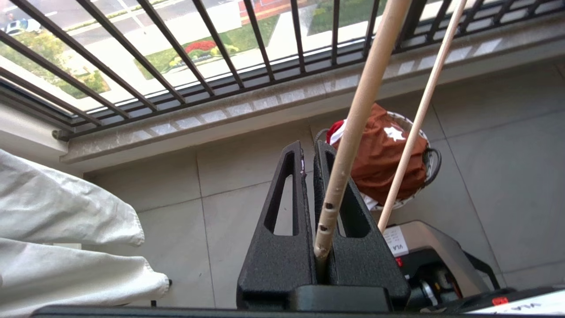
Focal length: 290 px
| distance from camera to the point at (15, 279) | 516 mm. |
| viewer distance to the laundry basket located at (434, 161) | 968 mm. |
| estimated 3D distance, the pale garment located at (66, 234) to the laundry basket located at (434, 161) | 1078 mm. |
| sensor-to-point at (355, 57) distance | 1129 mm. |
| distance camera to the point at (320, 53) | 1147 mm. |
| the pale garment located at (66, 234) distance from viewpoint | 678 mm. |
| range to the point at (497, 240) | 1201 mm. |
